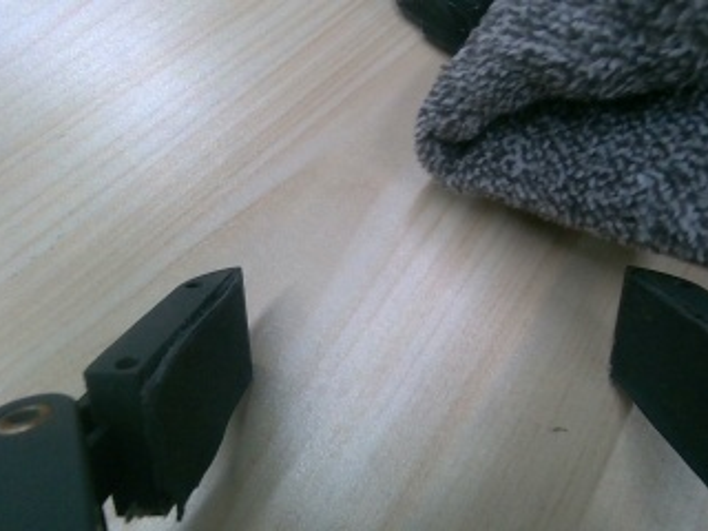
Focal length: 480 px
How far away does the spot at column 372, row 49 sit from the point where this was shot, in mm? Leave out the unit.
153
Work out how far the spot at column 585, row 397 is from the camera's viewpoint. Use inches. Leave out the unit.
3.8
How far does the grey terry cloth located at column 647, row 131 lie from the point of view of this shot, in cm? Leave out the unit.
7.4
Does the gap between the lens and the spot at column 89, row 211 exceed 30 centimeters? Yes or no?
No
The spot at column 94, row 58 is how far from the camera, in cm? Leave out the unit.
15.6
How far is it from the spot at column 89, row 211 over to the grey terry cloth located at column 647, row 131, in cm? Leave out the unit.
12.6
